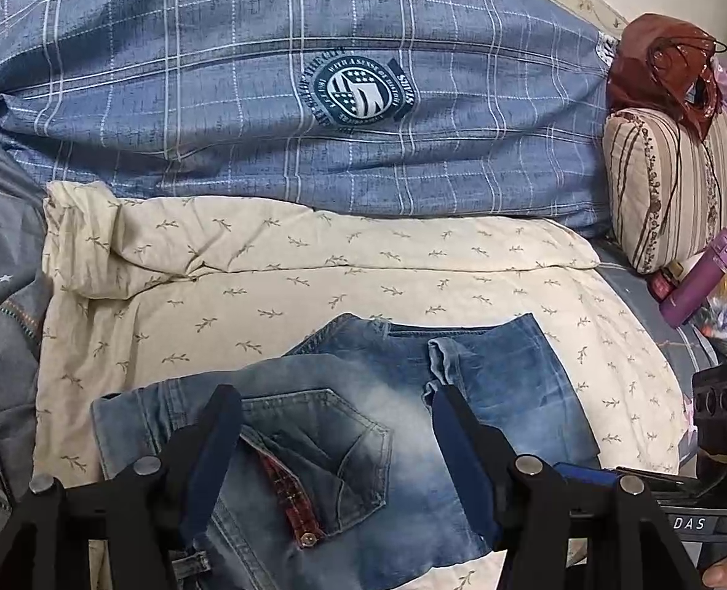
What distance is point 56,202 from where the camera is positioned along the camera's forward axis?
0.269m

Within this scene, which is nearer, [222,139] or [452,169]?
[222,139]

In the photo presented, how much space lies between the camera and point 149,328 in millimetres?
330

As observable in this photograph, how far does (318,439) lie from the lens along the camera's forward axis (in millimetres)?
261

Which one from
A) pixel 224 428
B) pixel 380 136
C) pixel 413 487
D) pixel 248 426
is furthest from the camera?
pixel 380 136

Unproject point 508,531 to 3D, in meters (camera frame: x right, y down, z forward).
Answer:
(0.032, 0.051, 0.065)

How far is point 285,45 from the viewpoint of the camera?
39.3cm

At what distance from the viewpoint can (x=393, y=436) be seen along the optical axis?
291mm

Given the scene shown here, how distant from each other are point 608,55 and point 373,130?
62.7cm

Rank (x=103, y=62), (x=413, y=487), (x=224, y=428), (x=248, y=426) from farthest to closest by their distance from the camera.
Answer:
(x=103, y=62), (x=413, y=487), (x=248, y=426), (x=224, y=428)

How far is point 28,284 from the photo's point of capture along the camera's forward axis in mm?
251

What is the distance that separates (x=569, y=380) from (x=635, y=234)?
1.411 feet

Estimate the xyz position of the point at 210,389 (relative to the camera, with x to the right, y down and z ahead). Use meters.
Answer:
(-0.107, 0.067, 0.245)

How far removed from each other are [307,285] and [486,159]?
357mm

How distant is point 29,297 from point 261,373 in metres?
0.231

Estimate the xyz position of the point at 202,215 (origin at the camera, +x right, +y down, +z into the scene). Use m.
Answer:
(-0.191, -0.096, 0.416)

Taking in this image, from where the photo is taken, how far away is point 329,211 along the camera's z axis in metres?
0.496

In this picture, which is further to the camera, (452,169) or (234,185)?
(452,169)

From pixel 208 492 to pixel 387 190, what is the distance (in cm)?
47.4

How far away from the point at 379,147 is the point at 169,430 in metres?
0.426

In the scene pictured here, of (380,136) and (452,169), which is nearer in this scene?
(380,136)

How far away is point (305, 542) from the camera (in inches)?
7.80

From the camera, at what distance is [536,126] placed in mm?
555
